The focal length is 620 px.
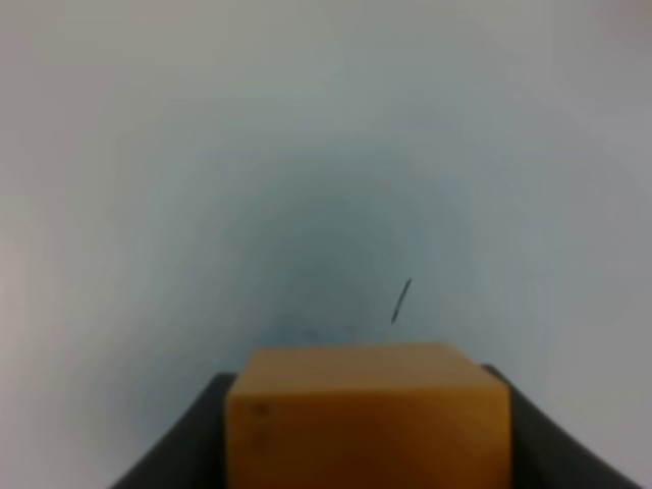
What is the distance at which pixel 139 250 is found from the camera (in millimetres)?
226

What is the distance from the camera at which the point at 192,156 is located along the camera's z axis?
23.4 centimetres

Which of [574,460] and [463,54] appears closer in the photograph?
[574,460]

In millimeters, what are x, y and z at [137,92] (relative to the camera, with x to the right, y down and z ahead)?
(-70, -56, 229)

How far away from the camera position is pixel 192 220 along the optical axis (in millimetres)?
233

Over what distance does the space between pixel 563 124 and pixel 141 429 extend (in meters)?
0.253

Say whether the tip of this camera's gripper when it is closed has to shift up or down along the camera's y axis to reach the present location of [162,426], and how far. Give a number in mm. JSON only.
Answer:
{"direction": "down", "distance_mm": 35}

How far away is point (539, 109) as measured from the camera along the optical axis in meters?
0.291

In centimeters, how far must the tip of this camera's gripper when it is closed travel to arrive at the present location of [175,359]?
12.4

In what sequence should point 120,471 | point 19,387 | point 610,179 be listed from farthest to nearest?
point 610,179, point 19,387, point 120,471

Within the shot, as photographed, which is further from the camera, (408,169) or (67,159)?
(408,169)

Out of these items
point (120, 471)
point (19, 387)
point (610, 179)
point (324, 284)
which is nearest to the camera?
point (120, 471)

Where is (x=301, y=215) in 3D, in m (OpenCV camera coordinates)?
(-0.011, -0.012, 0.249)

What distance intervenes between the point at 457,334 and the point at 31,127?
18.6cm

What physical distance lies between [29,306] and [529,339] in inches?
8.14

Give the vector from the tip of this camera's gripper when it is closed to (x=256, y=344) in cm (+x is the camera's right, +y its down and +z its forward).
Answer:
(-3.1, 0.9, 12.0)

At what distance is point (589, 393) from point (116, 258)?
171mm

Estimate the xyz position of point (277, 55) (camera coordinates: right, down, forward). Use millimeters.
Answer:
(-20, -76, 249)

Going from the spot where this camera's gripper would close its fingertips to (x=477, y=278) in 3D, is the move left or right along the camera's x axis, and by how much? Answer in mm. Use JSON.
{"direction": "right", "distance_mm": 64}

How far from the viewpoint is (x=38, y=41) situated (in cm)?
21.8

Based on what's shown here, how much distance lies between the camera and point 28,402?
0.694 ft

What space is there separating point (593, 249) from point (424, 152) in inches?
3.90

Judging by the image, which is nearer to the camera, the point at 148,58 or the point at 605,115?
the point at 148,58

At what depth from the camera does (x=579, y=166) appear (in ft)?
0.977

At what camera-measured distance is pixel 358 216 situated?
0.257 m

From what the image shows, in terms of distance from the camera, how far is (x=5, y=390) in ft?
0.686

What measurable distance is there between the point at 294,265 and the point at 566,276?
13.3cm
